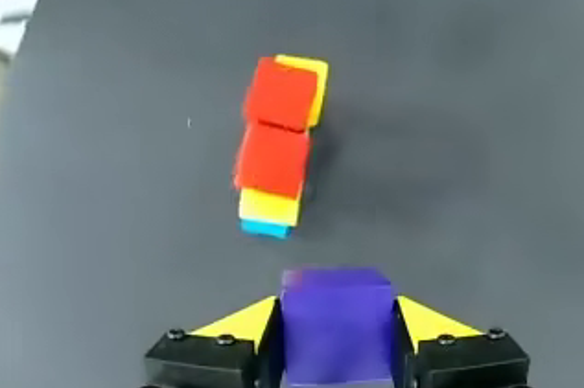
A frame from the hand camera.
Is the red cube at (x=279, y=100) more than 5 cm wide?
nope

the spot where the purple cube at (x=336, y=311) is: what camera-relative move (left/right, up/down, forward/back) gets the red cube at (x=279, y=100) there? Give it in centimeters.
right 2.9; down 6.6; back 8.4

Given the red cube at (x=279, y=100), is the yellow cube at (x=258, y=206) down or up from it in the picture?
down

Thinking about the purple cube at (x=336, y=311), would the yellow cube at (x=258, y=206) need to go farther away from the camera or closer to the camera to end up in the same spot?
closer

